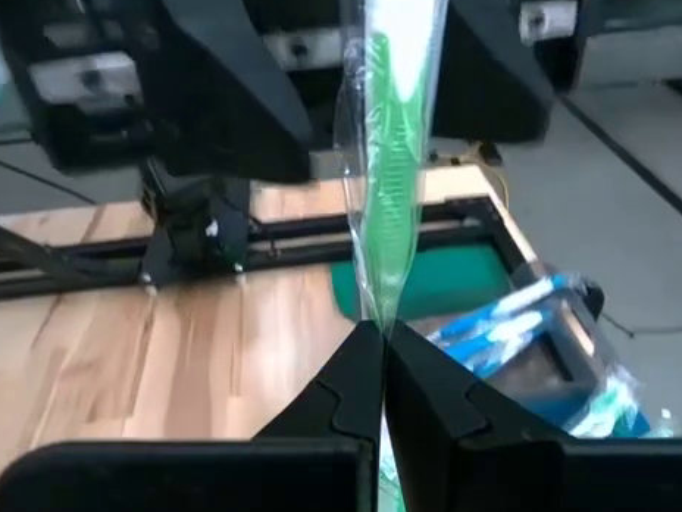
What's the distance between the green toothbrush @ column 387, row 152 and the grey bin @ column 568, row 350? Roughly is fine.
41 cm
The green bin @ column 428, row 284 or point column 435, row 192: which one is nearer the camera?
the green bin @ column 428, row 284
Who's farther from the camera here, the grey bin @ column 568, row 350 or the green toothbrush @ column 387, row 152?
the grey bin
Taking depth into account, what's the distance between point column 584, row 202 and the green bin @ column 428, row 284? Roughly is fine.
189 cm
